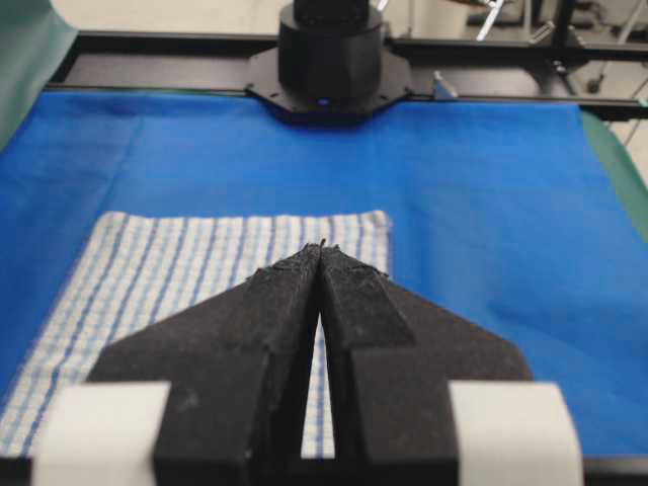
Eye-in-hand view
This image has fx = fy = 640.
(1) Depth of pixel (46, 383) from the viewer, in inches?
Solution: In camera coordinates, pixel (46, 383) has a depth of 3.7 in.
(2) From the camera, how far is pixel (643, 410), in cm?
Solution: The distance from the camera to pixel (643, 410) is 8.7 cm.
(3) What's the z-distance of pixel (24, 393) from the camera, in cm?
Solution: The distance from the camera to pixel (24, 393) is 9.0 cm.
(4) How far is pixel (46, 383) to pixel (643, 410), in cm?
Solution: The direct distance between pixel (46, 383) and pixel (643, 410) works out to 8.5 cm.
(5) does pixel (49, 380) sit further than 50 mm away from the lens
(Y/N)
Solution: Y
